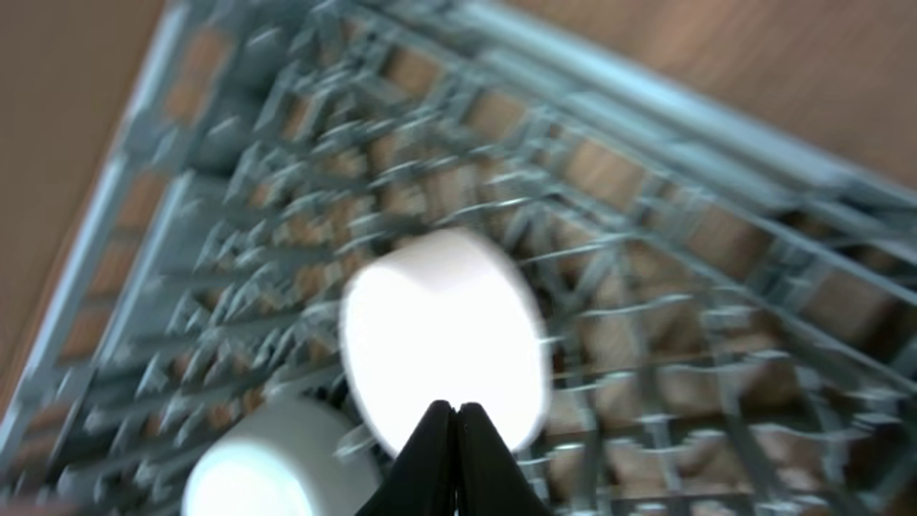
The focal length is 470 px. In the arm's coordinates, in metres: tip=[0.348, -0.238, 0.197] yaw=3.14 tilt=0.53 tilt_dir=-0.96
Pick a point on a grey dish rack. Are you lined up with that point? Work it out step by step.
Grey dish rack: pixel (323, 156)
Spot straight below the gripper: (539, 334)
Gap right in the image ≈ -0.166 m
Gap up in the image ≈ 0.105 m
Image right, in the arm's axes = (cos(yaw), sin(yaw)) = (cos(3.14), sin(3.14)) = (-1.000, 0.002)
Image up, in the arm's axes = (-sin(yaw), cos(yaw)) = (-0.002, -1.000)
Move = gap right × image right + gap up × image up = -0.166 × (-1.000, 0.002) + 0.105 × (-0.002, -1.000) = (0.166, -0.105) m
Goal = tip + move = (0.348, -0.238) + (0.166, -0.105) = (0.514, -0.343) m
Distance to move = √(0.166² + (-0.105)²) = 0.196 m
Lined up (within 0.02 m)? 0.196 ≥ 0.02, so no
